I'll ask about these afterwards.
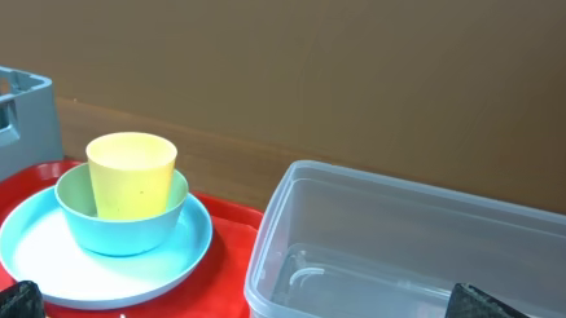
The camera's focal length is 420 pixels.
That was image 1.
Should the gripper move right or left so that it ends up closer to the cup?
Left
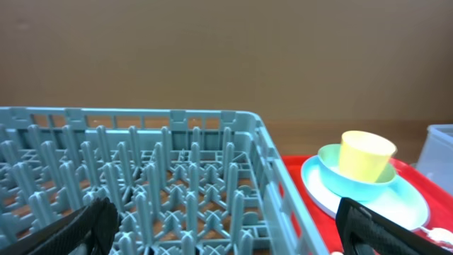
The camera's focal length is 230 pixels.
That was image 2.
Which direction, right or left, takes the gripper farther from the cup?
Left
